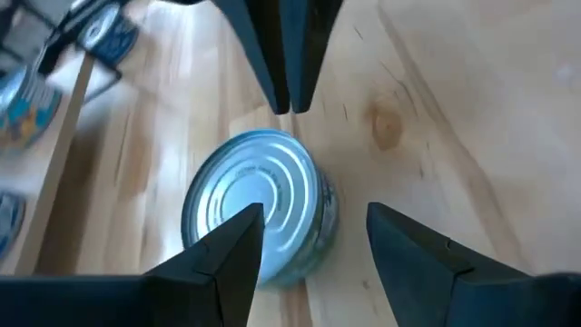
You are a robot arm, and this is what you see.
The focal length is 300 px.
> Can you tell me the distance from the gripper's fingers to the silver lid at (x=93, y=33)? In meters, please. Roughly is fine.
approx. 0.43 m
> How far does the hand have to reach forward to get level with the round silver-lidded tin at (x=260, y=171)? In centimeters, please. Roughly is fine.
approx. 5 cm
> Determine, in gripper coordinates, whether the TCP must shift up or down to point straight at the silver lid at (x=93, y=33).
up
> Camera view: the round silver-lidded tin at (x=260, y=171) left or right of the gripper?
left
